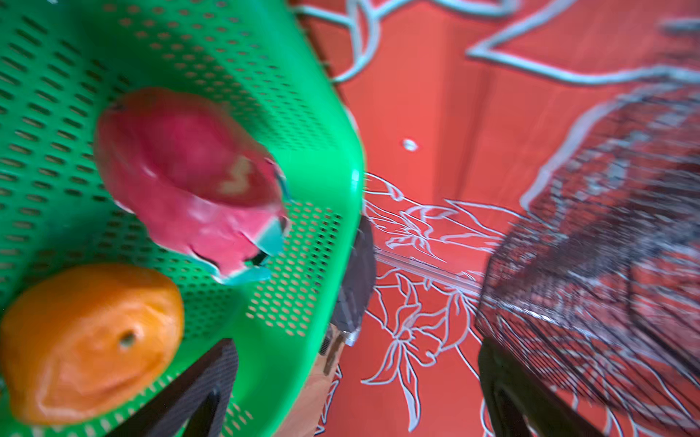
Operator: Facing the same way as the lens, would the orange fruit at pixel (91, 330) be off to your left or right?
Robot: Left.
Operator: Which side border of the image, left or right, has less space between it and the orange fruit at pixel (91, 330)?
Robot: Left.
